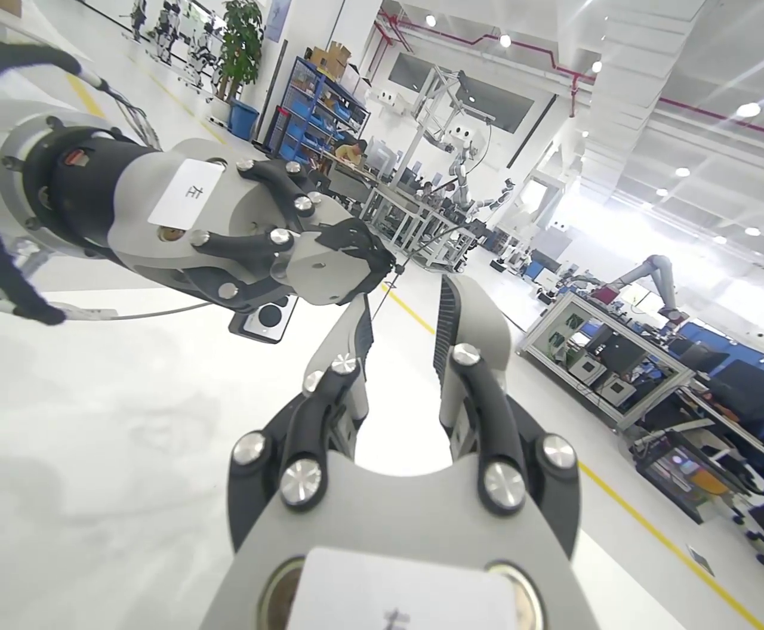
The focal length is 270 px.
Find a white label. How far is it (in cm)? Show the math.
Pixel: (182, 192)
Edges: (168, 184), (204, 205)
Apparent size = √((204 − 168)² + (205 − 184)²) = 42 px
Real size ≈ 1.9 cm
Depth = focal length × real size / apparent size = 270 × 1.9 / 42 = 12.2 cm
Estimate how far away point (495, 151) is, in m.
5.749
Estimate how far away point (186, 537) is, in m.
0.222
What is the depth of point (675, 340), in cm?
269.9
